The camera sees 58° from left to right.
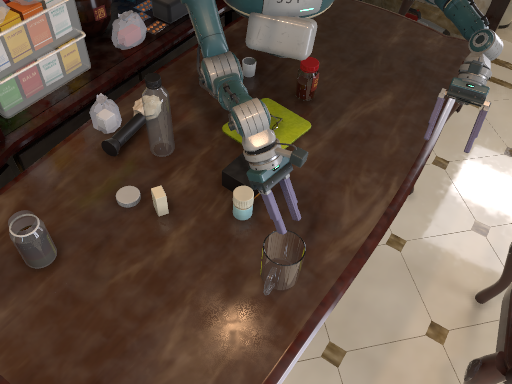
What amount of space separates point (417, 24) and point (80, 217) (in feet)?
4.502

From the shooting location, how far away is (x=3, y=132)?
118.9 cm

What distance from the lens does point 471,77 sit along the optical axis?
1024mm

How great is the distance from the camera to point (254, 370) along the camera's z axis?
2.829 feet

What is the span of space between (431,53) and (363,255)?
0.903 m

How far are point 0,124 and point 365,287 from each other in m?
1.410

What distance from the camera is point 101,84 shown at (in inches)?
52.83

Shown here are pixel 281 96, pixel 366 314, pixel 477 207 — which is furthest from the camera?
pixel 477 207

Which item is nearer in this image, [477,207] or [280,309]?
[280,309]

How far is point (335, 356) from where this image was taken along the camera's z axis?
1682 mm

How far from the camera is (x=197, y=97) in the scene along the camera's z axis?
1370mm

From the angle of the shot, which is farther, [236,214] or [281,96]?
[281,96]

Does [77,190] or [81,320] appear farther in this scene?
[77,190]

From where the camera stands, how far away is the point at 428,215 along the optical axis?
213.5 centimetres

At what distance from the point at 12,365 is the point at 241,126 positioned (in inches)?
23.66

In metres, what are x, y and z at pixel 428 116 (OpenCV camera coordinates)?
(0.510, -0.223, 1.371)

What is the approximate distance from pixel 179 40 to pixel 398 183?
87.7 cm

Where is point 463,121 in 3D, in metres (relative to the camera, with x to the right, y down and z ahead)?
(1.159, -0.394, 2.588)

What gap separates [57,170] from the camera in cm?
115.5

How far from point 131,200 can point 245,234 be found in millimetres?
280

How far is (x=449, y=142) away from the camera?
2.469 metres

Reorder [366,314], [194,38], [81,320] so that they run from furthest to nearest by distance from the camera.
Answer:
[366,314], [194,38], [81,320]

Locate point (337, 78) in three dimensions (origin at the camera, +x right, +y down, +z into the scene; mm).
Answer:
(258, -360, 1469)
